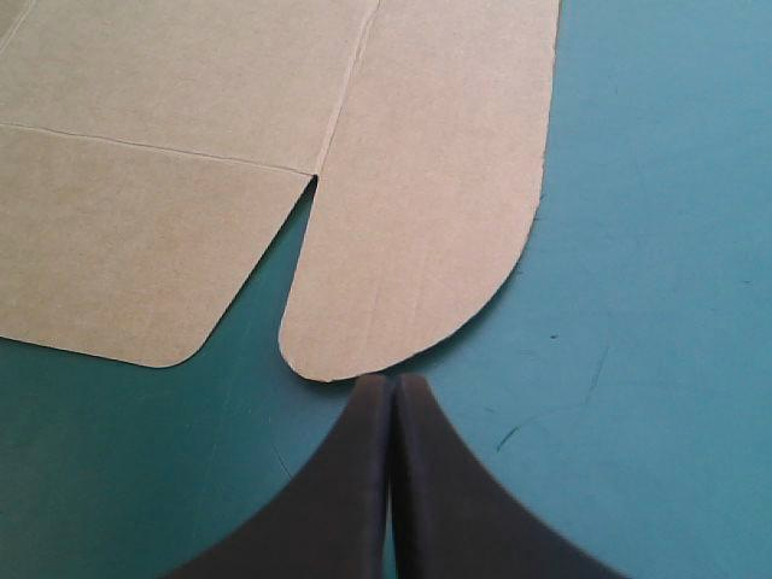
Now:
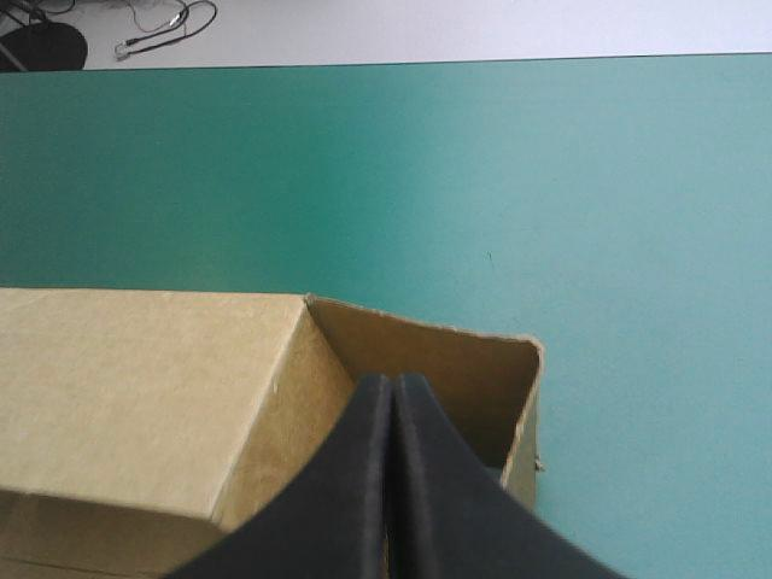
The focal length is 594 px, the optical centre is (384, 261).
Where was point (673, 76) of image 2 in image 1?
out of view
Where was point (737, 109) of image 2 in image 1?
out of view
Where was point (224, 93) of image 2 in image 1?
out of view
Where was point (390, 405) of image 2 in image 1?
on the gripper
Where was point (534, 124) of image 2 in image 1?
out of view
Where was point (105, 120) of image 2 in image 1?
out of view
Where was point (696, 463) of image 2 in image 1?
out of view
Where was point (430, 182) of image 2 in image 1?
out of view
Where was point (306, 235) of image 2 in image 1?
out of view
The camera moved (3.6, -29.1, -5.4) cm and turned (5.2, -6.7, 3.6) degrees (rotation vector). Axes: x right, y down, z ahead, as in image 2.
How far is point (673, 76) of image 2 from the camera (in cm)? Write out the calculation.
Same point in image 1: out of view, so can't triangulate
Depth by eye ≈ 50.8 cm
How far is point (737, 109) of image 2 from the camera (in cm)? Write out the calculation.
Same point in image 1: out of view, so can't triangulate
Depth by eye ≈ 48.1 cm
